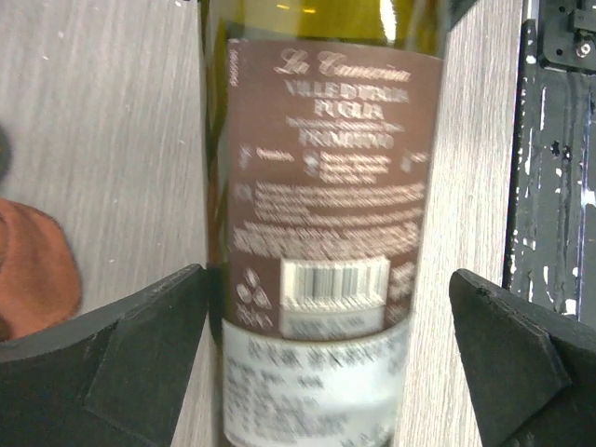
Operator: left shift needed to align gripper with the brown cloth at (x=9, y=274)? Reply YES or NO.
Robot: YES.
Operator: How far past the fingertips, in the pointing direction, is the brown cloth at (x=9, y=274), in cm?
Robot: 6.0cm.
Operator: Distance from the end of the fingers to the bottle at (x=321, y=70), please. (in cm)
Robot: 7.8cm.
